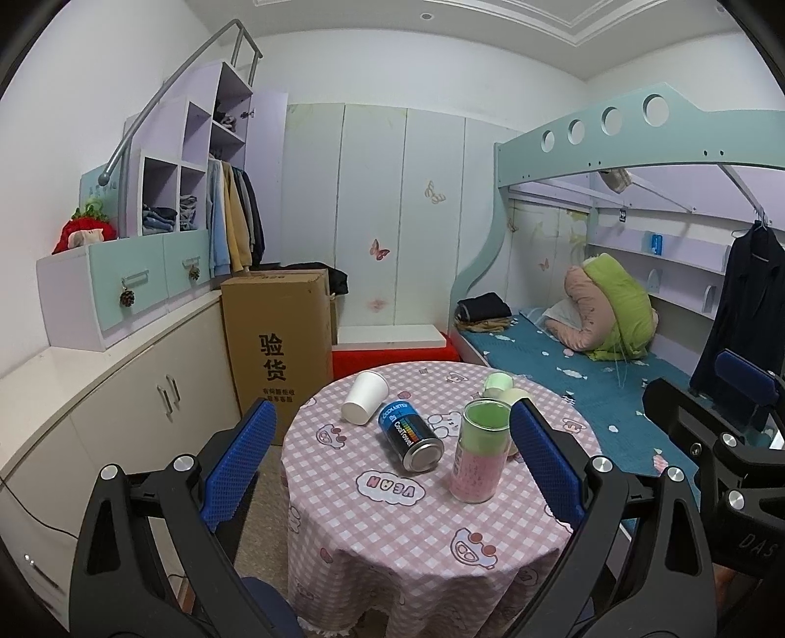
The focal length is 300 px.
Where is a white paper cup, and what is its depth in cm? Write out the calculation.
Pixel: (365, 396)
Opposite edges: (353, 424), (378, 373)
Apparent span = sqrt((378 - 353)^2 + (424 - 373)^2) = 57 px
Physical span: about 10.3 cm
Distance from the camera = focal length * physical span / apparent span = 300 * 10.3 / 57 = 54.2 cm
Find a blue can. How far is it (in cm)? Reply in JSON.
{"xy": [409, 436], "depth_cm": 39.2}
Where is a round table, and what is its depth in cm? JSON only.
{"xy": [392, 540], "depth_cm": 27.9}
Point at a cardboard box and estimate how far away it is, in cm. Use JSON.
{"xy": [279, 338], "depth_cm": 118.2}
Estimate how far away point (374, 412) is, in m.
0.511
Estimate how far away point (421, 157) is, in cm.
170.4
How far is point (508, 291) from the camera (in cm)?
201.7
